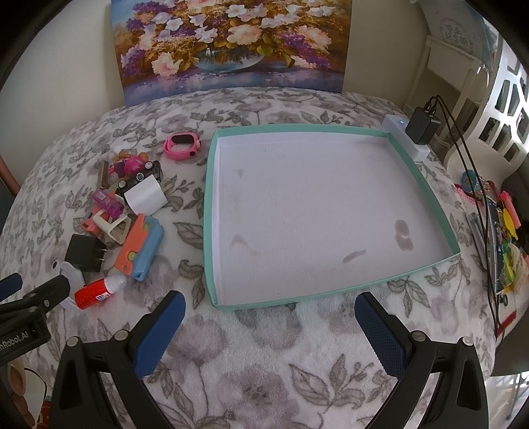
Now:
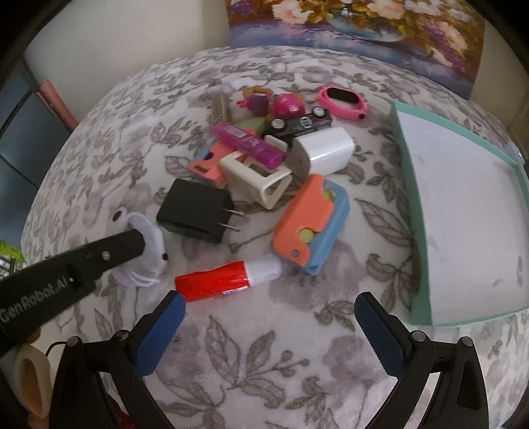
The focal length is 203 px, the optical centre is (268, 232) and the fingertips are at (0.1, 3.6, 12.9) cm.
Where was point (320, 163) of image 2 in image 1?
[139, 206]
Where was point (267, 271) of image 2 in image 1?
[118, 283]
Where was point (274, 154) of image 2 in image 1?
[114, 208]
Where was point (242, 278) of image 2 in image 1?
[104, 289]
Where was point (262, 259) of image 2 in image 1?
[114, 276]
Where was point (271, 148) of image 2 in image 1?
[116, 203]
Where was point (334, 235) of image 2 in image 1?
[149, 252]
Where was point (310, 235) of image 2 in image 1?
[134, 255]
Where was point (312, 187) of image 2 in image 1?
[136, 224]
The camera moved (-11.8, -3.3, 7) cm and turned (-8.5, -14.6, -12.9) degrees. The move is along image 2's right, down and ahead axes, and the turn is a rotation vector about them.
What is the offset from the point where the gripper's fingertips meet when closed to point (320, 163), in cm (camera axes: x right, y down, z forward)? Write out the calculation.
Match in image 1: (139, 206)
Lens distortion: too large to triangulate
Depth by eye ≈ 14.1 cm
Right of the camera ≈ 3.8 cm
Down from the camera ≈ -5.1 cm
From the fingertips = (right, down, depth) − fingertips = (3.8, -5.1, 14.1) − (0.1, 3.6, 12.9) = (3.7, -8.7, 1.2) cm
Would closing now pinch that exact spot? no
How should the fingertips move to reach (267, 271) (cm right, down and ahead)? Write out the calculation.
Match in image 1: (118, 283)
Lens distortion: too large to triangulate
Depth by eye ≈ 13.4 cm
Right of the camera = (x − centre x) × depth ÷ focal length = (267 − 268) × 13.4 ÷ 203 = -0.1 cm
Down from the camera = (y − centre y) × depth ÷ focal length = (271 − 232) × 13.4 ÷ 203 = 2.6 cm
From the fingertips = (right, down, depth) − fingertips = (-0.1, 2.6, 13.4) − (0.1, 3.6, 12.9) = (-0.2, -1.0, 0.5) cm
Would closing now pinch that exact spot? maybe
